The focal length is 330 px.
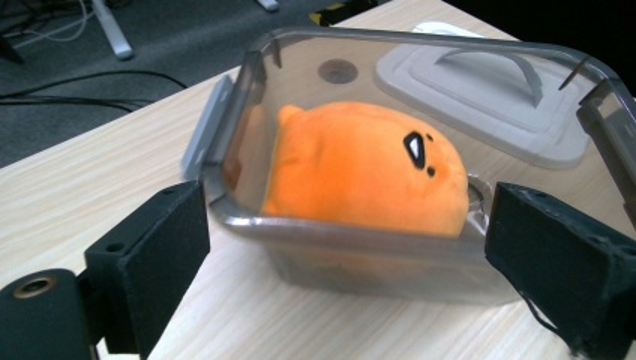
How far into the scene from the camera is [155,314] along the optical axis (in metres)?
0.070

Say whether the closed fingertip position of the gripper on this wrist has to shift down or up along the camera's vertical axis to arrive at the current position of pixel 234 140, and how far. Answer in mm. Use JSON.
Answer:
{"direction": "up", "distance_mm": 29}

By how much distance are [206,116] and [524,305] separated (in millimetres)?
270

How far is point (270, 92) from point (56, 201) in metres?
0.229

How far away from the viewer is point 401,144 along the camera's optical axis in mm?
193

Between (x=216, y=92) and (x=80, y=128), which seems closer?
(x=216, y=92)

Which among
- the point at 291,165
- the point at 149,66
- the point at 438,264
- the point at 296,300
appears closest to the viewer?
the point at 438,264

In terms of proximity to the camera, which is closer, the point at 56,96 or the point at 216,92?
the point at 216,92

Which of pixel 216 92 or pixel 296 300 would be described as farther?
pixel 296 300

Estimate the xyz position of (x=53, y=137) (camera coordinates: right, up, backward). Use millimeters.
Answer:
(-974, 158, -1187)

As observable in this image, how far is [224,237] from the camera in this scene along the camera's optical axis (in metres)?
0.277

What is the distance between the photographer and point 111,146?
335 mm

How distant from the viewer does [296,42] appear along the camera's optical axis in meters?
0.231

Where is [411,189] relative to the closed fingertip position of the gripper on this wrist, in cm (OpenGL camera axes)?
(4.3, 0.2, -7.0)

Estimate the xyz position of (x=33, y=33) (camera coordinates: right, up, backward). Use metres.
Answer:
(-1.362, 0.702, -1.551)

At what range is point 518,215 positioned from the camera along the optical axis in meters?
0.084

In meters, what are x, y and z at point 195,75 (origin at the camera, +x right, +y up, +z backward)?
(-0.525, 0.448, -1.391)

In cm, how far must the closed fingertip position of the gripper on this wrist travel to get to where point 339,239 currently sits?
3.7

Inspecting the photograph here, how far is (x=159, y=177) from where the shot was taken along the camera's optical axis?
0.312m

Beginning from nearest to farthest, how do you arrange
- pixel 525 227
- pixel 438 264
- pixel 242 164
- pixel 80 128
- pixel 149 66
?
pixel 525 227 < pixel 438 264 < pixel 242 164 < pixel 80 128 < pixel 149 66

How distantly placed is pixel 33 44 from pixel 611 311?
82.68 inches

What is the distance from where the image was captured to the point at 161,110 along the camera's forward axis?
36.6 centimetres

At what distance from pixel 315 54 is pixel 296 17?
1.624 meters

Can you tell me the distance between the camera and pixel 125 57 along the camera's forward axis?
1.438 metres

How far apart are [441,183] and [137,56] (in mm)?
1655

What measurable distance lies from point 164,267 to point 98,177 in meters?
0.297

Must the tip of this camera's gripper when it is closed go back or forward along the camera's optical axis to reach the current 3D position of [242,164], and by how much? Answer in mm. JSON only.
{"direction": "forward", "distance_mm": 70}
